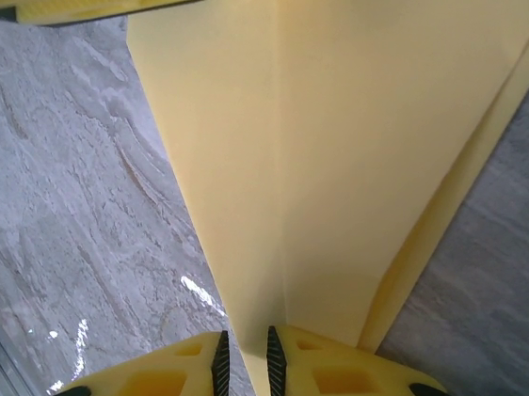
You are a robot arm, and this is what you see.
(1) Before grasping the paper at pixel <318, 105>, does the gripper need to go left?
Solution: No.
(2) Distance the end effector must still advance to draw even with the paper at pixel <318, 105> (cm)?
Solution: 0.6
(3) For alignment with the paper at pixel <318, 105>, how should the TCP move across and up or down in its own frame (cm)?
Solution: 1.4 to the right / 5.9 up
